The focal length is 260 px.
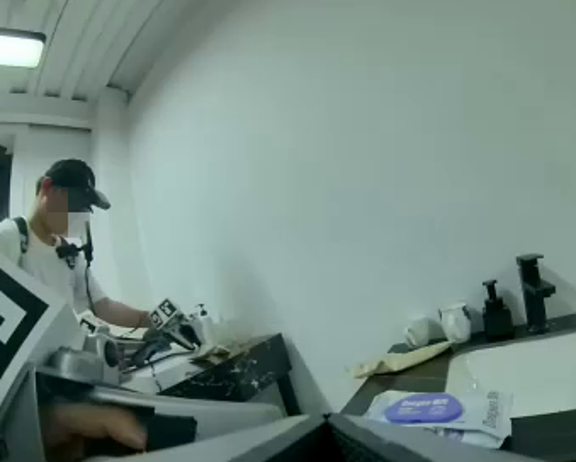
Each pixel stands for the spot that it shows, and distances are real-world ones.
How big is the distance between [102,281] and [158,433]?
67.87 inches

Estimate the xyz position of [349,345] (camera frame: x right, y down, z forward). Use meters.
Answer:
(0.193, 0.365, 0.748)

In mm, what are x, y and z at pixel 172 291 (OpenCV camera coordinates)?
(-652, 313, 1372)

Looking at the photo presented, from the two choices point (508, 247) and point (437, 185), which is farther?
point (437, 185)

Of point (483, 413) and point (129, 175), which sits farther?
point (129, 175)

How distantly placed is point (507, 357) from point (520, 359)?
0.030 metres

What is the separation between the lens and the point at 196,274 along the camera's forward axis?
123.1 centimetres

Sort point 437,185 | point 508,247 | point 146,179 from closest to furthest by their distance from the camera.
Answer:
point 508,247 < point 437,185 < point 146,179

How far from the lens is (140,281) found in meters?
1.549

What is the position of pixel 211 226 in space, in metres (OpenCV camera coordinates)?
(-0.342, -0.025, 1.165)

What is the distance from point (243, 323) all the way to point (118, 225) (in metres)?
1.174

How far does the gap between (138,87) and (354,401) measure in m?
2.386

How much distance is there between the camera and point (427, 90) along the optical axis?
655 millimetres

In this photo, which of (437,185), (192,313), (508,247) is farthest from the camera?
(192,313)

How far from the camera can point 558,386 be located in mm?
229

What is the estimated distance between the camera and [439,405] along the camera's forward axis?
254 mm

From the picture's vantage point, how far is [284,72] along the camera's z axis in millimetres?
972

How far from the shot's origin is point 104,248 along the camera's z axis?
149.0 centimetres

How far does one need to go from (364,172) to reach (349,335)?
1.676 feet

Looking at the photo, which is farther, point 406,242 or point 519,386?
point 406,242

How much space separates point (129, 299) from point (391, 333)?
5.012 ft

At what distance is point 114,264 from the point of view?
1.496 meters

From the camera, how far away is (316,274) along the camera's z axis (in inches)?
32.77
